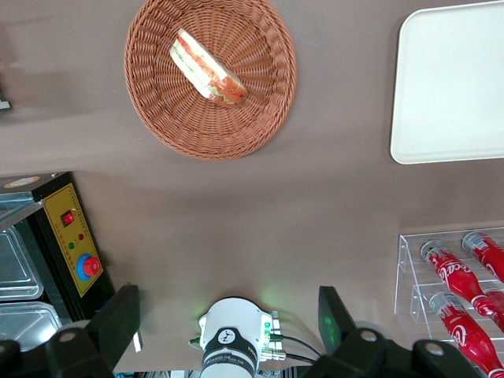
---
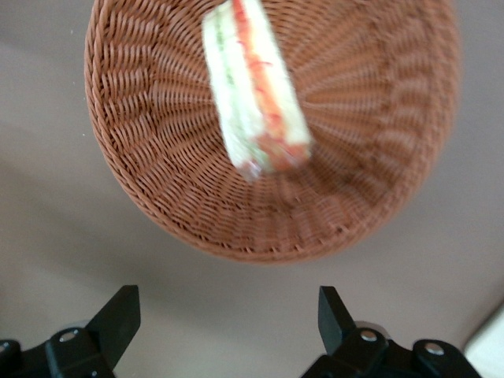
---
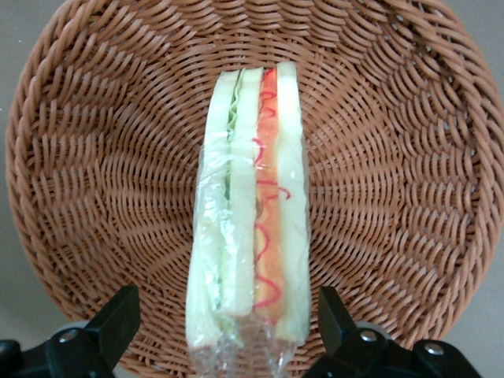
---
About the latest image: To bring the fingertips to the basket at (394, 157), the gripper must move 11 cm to the right, 7 cm up and 6 cm forward.
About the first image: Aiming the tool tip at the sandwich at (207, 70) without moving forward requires 6 cm to the left and 18 cm up.
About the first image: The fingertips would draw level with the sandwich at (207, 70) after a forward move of 33 cm.
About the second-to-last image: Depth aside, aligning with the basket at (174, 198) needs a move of 7 cm to the left and 2 cm up.
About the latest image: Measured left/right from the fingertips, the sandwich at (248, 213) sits 1 cm to the right.
